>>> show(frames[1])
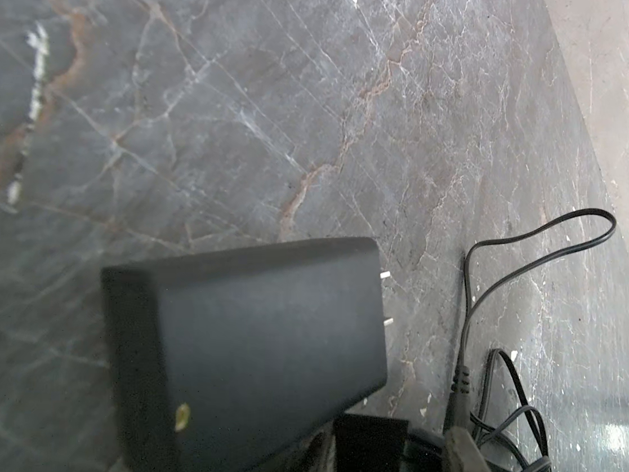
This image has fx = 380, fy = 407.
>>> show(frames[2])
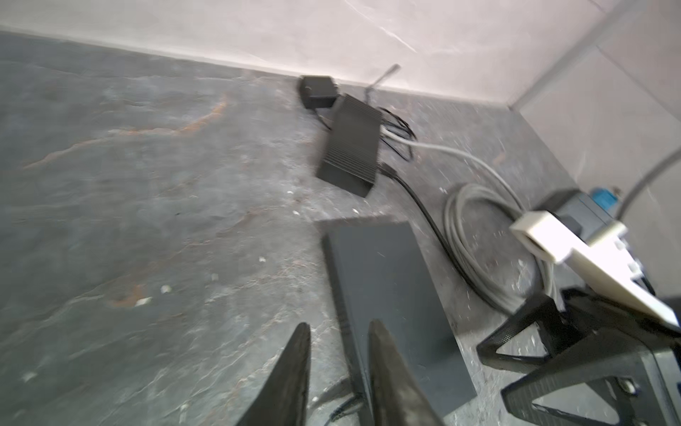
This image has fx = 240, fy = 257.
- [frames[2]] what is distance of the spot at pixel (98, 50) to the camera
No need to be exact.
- 26 cm
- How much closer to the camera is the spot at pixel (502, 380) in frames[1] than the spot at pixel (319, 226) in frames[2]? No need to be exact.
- 8 cm
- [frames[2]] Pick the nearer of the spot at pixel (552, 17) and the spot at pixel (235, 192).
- the spot at pixel (235, 192)
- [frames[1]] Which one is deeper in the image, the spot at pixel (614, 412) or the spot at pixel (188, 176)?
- the spot at pixel (614, 412)
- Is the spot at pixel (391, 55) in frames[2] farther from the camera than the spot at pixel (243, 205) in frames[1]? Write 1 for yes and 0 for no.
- 1
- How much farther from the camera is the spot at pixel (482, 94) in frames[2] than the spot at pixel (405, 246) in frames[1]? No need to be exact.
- 48 cm
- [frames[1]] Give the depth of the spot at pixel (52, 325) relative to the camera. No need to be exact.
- 8 cm
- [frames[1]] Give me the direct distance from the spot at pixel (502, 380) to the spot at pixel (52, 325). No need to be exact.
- 18 cm
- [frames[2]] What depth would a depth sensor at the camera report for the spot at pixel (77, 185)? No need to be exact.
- 19 cm
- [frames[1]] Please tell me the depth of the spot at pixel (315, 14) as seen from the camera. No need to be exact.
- 14 cm
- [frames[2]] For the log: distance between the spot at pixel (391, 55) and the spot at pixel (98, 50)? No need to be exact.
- 42 cm
